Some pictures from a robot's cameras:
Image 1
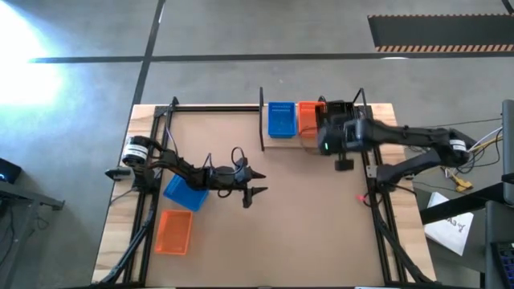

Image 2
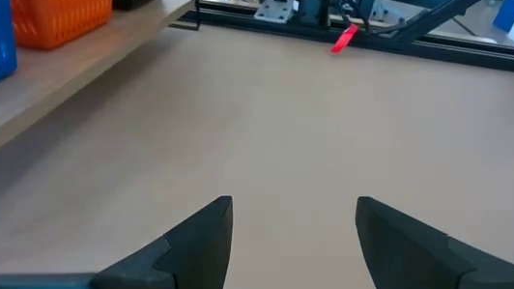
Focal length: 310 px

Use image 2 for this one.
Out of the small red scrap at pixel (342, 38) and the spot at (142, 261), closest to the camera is the spot at (142, 261).
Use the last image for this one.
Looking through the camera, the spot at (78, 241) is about 7.8 inches away.
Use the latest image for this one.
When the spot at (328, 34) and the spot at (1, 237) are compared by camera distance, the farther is the spot at (328, 34).
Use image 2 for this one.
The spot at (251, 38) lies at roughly 20.1 inches from the camera.
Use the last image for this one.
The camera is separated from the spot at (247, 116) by 13.2 inches.
